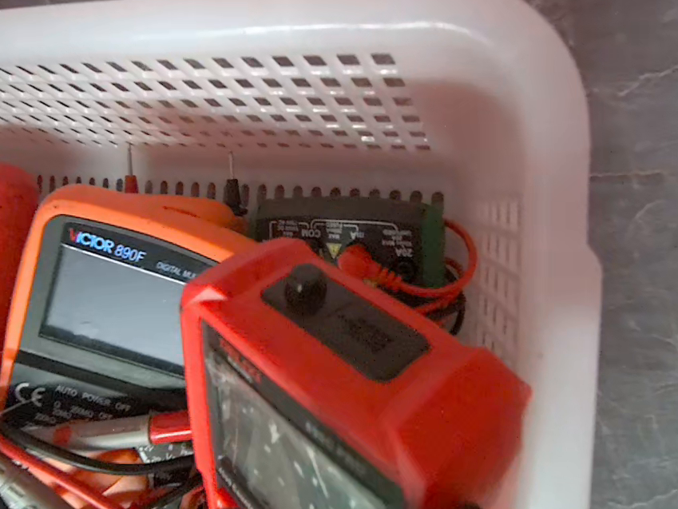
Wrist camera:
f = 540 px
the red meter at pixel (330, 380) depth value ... 110 mm
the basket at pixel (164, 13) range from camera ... 160 mm
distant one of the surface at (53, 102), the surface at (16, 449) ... the surface at (53, 102)
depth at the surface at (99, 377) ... 193 mm
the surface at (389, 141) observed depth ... 218 mm
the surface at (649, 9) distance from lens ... 207 mm
